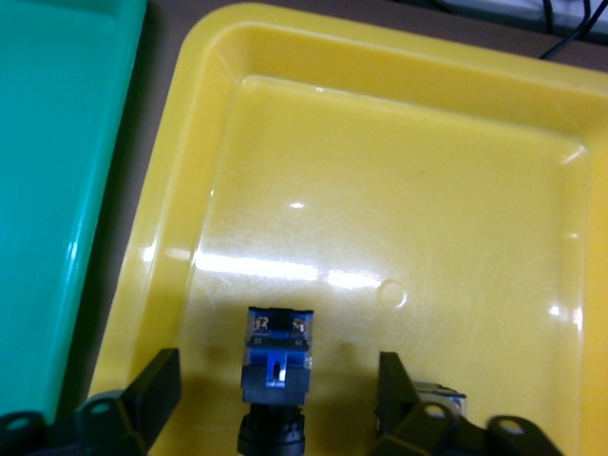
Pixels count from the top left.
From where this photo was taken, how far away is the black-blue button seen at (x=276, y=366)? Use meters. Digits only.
0.155
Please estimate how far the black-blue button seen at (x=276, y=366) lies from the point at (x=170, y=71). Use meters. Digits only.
0.174
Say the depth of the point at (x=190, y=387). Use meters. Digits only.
0.184
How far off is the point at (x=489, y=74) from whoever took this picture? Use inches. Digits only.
7.5
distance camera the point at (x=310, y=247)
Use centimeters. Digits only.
20.1
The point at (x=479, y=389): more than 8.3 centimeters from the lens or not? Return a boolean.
True
